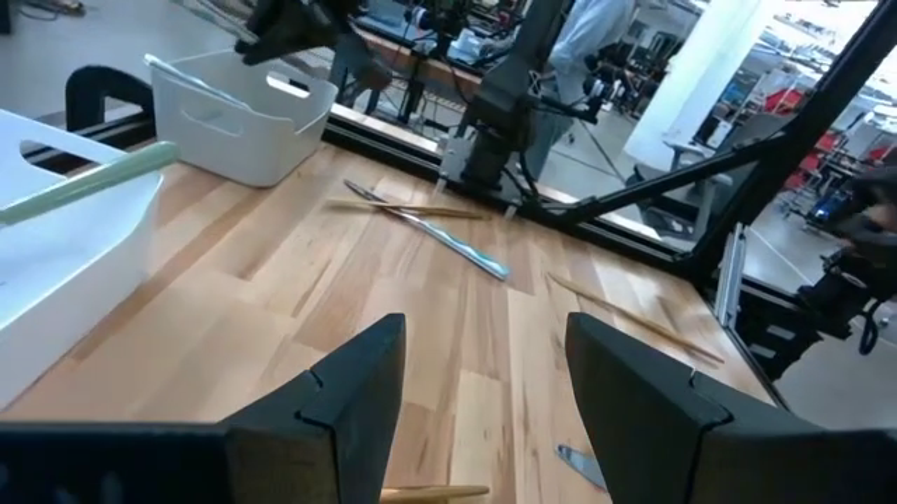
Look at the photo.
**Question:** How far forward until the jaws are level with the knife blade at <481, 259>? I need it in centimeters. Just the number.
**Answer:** 37.7

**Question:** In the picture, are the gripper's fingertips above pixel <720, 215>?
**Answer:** no

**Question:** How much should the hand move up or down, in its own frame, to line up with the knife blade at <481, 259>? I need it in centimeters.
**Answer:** 12.1 down

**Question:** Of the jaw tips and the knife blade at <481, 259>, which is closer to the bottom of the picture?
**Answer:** the jaw tips

